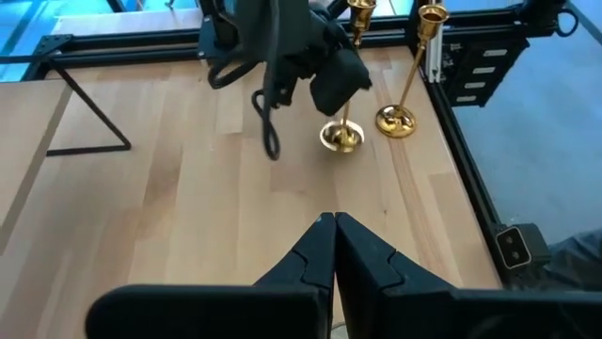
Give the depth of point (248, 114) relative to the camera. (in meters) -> 0.523 m
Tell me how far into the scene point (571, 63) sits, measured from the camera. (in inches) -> 68.9 in
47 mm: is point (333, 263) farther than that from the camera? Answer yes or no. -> Yes
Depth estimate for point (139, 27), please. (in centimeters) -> 63.5 cm
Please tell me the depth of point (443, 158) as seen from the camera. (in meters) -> 0.471 m
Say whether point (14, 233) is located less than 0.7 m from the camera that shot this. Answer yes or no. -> Yes
